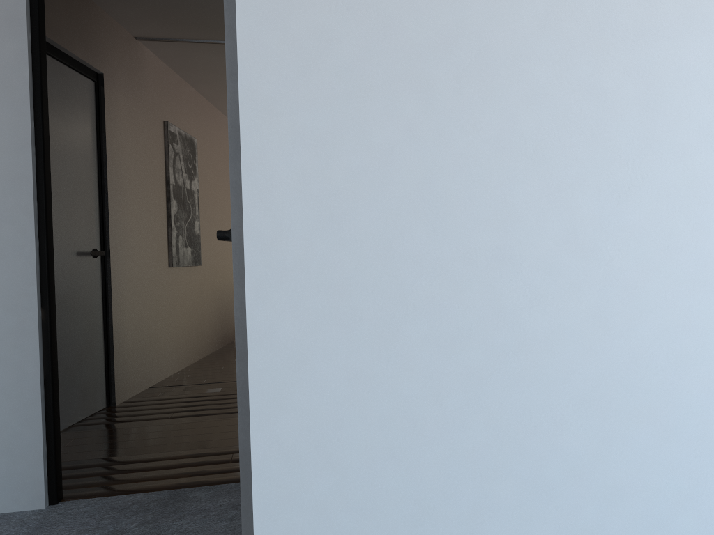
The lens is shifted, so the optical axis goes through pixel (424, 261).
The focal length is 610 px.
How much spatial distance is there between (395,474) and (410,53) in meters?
0.69

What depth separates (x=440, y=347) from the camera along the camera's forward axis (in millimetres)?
1009

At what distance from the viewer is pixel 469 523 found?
101cm

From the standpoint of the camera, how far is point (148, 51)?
4.61 meters

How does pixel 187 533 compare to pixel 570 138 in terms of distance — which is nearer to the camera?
pixel 570 138

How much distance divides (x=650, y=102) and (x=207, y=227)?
5537 millimetres

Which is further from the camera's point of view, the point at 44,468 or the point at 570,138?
the point at 44,468

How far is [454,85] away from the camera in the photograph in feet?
3.30

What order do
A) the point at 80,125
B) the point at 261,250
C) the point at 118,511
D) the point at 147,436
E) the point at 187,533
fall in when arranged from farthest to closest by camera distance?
1. the point at 80,125
2. the point at 147,436
3. the point at 118,511
4. the point at 187,533
5. the point at 261,250

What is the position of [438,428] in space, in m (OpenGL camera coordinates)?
(0.02, -0.27, -1.01)

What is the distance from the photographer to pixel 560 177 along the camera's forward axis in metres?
1.02

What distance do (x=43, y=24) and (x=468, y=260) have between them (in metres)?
2.19

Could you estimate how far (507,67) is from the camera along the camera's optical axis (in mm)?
1012

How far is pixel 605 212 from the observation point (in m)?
1.02

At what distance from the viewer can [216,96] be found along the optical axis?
5.98 metres

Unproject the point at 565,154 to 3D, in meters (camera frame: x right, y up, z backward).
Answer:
(0.24, 0.18, -1.02)

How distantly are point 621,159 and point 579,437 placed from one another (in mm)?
469

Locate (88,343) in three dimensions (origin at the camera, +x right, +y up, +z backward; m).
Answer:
(-1.99, -0.48, -3.63)

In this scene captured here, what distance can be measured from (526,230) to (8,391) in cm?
214

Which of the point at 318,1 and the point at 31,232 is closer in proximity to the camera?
the point at 318,1

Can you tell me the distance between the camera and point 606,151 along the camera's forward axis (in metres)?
1.02

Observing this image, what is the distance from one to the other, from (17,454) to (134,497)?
439 millimetres

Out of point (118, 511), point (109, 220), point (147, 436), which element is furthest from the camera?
point (109, 220)
